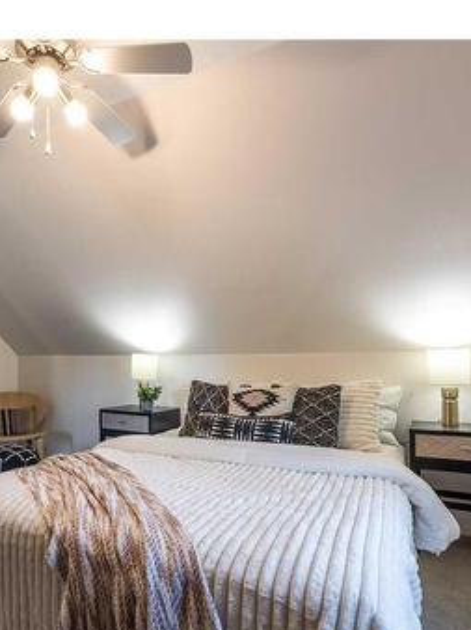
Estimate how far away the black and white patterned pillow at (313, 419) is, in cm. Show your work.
Opposite edges: (317, 386), (317, 446)
Physical span ≈ 34.1 cm
Span in the image = 446 − 386 = 60 px
Focal length ≈ 470 px
Depth = focal length × physical span / span in the image = 470 × 34.1 / 60 = 267.1 cm
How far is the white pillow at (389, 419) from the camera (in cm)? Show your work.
Opposite edges: (391, 385), (387, 445)
Physical span ≈ 37.6 cm
Span in the image = √((391 − 387)² + (445 − 385)²) = 60 px
Depth = focal length × physical span / span in the image = 470 × 37.6 / 60 = 294.5 cm
